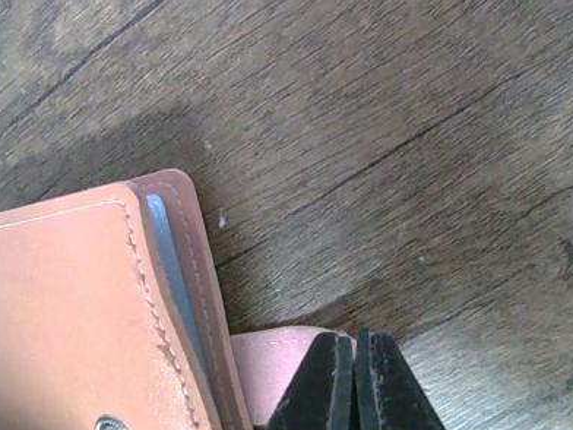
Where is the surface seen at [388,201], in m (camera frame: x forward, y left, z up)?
(0.119, -0.021, 0.003)

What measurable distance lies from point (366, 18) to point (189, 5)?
4.2 cm

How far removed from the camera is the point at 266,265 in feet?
0.436

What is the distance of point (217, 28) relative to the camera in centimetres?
12.8

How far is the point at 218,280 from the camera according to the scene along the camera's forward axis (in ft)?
0.454

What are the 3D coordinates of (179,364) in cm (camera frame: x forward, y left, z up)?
(11.8, 2.1, -2.9)

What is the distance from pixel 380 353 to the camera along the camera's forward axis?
8.5 cm

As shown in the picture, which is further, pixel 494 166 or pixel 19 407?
pixel 19 407

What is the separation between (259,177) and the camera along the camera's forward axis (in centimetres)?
13.0

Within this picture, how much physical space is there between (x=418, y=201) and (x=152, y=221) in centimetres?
5.7

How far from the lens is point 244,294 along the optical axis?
13.6 centimetres

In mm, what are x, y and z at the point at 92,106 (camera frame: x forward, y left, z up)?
(145, 48, 27)

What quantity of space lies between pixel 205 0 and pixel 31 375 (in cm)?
9.3

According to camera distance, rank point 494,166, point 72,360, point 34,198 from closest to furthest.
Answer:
point 494,166, point 72,360, point 34,198

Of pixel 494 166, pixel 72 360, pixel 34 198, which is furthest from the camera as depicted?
pixel 34 198

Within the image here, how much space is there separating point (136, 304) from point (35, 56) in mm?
75

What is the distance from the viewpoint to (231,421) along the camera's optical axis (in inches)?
5.25

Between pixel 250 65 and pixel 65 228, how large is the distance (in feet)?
0.170

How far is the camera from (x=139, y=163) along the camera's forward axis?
0.142 metres

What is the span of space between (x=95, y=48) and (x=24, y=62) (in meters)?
0.023

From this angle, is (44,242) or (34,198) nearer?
(44,242)

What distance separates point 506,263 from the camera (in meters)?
0.111
